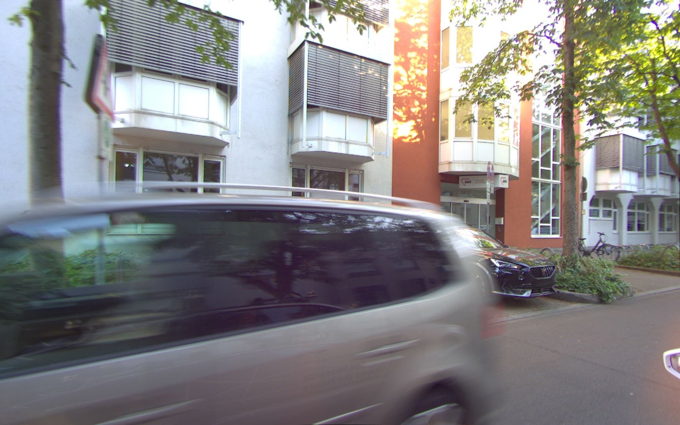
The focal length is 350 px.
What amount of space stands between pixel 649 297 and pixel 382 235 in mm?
8929

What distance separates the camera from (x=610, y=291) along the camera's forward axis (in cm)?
766

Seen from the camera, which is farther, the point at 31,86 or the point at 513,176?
the point at 513,176

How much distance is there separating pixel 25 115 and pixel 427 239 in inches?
157

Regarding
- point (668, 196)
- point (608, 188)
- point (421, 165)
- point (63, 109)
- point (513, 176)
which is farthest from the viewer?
point (668, 196)

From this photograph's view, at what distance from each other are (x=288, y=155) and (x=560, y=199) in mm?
7500

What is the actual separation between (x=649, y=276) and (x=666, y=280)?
55 centimetres

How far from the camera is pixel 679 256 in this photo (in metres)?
11.8

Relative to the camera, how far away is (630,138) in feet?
65.1

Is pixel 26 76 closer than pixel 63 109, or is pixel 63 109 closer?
pixel 26 76

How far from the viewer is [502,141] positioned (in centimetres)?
1428

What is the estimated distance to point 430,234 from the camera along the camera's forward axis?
2.25 metres

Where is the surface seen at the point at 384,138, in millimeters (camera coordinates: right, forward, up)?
(1334, 11106, 2345)

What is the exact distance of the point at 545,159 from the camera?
21.1 metres

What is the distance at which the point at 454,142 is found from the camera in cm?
1383

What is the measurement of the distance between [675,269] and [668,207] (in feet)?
68.0

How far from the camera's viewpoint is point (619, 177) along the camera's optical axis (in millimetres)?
19433

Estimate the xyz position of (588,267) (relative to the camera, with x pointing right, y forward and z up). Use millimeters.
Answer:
(5697, 8085, -1171)

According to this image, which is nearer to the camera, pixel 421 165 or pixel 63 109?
pixel 63 109

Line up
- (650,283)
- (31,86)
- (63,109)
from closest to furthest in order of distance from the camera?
(31,86), (63,109), (650,283)

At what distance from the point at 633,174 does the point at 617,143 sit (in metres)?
5.01

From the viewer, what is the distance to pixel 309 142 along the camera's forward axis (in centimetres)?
1017

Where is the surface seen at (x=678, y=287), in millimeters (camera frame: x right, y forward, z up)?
(8695, 9038, -1798)
